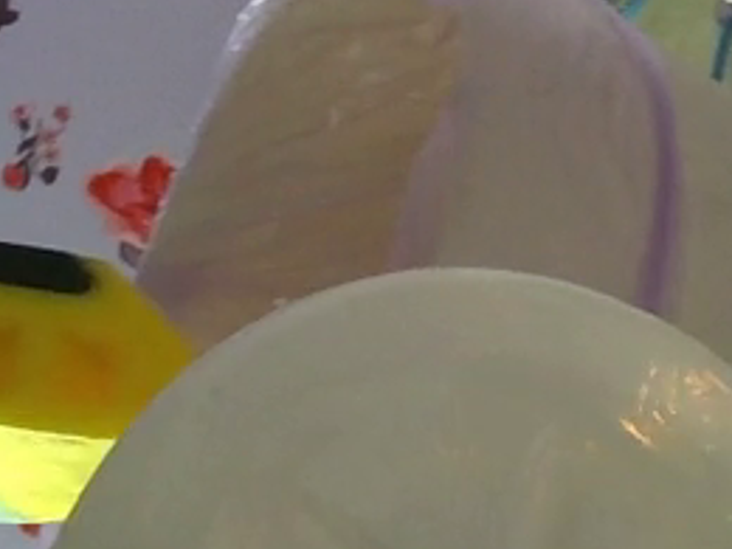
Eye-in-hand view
**Is the spot at pixel (150, 173) nearer the camera than the spot at pixel (40, 370), or is it the reverse?**
the spot at pixel (40, 370)

**need distance the spot at pixel (77, 539) to the spot at pixel (513, 288)**
3.1 cm

**How far away does the spot at pixel (513, 288) sit from the point where this was shot?**
7.1 cm

**Find the distance between the spot at pixel (99, 181) and the camera.**
81.5 cm

**What distance separates the spot at pixel (440, 319) from the camera?**
7.1 cm

**the depth at the spot at pixel (77, 539)?**
7.0 cm

**Next, the distance between the spot at pixel (116, 66) and the spot at pixel (440, 319).**
78.2 cm

